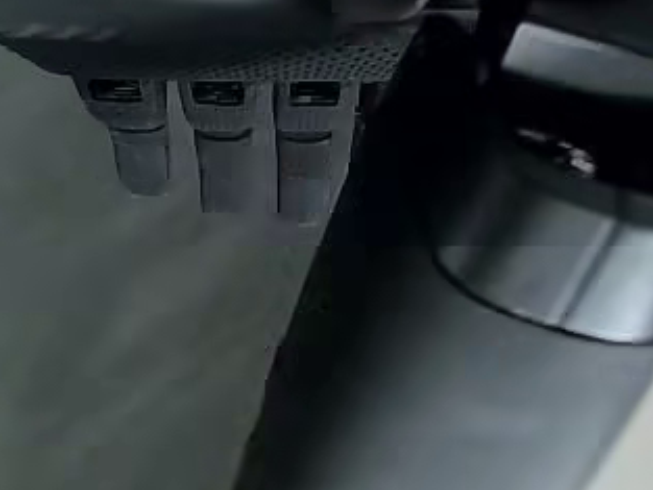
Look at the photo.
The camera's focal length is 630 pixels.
### distance camera the surface at (355, 42)
8 cm.

### Which is the far one, the surface at (485, 184) or the surface at (280, 61)?
The surface at (280, 61).

### Any idea how far the surface at (7, 1) is from the surface at (280, 61)?
3 cm.

### Let me know the depth of the surface at (380, 290).
7 cm.

